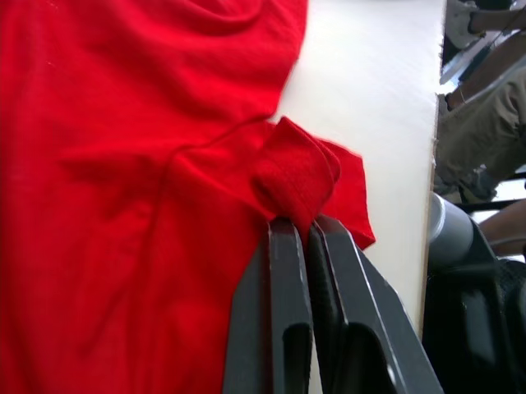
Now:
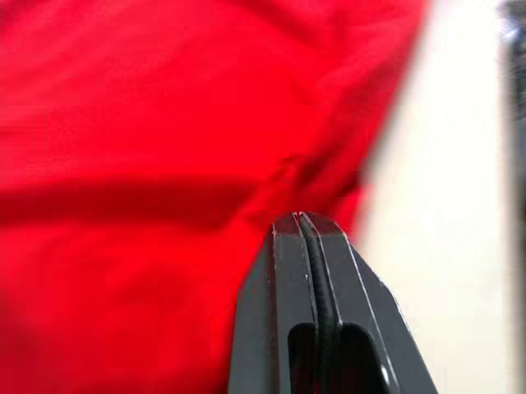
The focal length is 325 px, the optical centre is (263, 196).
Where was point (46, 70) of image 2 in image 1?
out of view
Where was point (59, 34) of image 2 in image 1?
out of view
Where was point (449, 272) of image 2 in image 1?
hidden
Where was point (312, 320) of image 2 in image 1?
on the gripper
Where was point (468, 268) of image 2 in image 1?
hidden
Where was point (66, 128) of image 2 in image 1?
out of view
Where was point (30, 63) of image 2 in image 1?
out of view
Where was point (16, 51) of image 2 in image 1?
out of view
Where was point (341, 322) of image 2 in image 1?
on the gripper
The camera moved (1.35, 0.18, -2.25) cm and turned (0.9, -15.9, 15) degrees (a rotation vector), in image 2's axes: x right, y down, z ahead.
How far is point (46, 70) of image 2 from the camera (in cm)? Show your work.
Same point in image 1: out of view, so can't triangulate
Depth by eye ≈ 15.6 cm
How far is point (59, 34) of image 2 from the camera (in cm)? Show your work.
Same point in image 1: out of view, so can't triangulate
Depth by eye ≈ 16.6 cm
